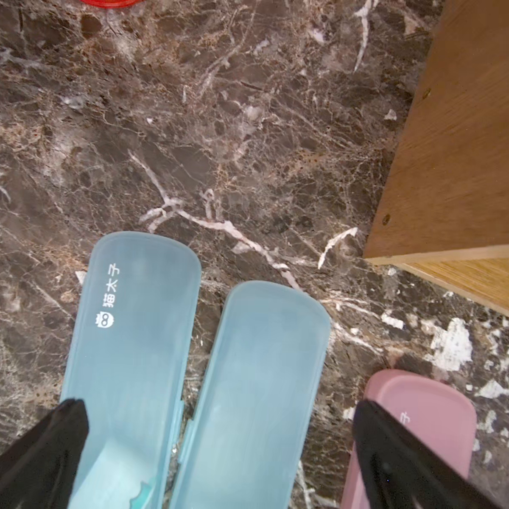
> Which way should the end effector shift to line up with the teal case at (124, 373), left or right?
left
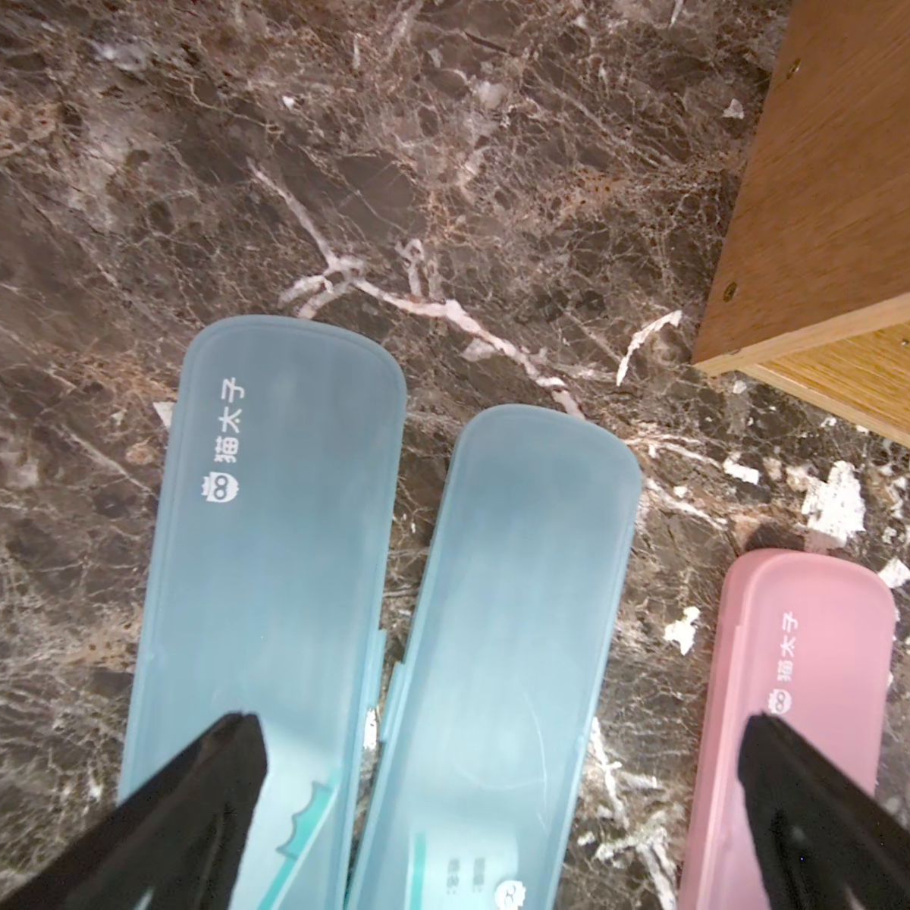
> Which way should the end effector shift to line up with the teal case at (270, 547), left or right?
left
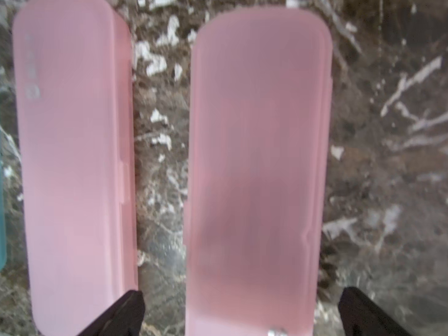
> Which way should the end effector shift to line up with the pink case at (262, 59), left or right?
right
